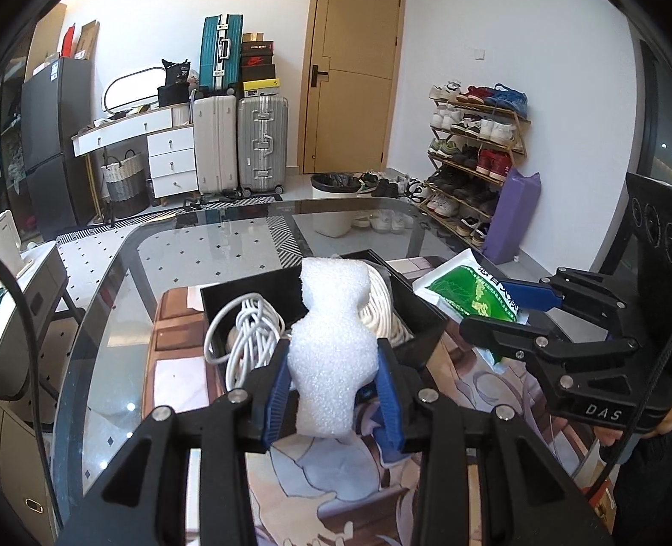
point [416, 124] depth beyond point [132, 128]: 89.1 centimetres
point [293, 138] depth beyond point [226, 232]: 164.2 centimetres
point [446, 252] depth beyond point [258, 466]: 31.3 centimetres
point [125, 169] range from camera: 128.4 centimetres
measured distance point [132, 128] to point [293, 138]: 137.7 centimetres
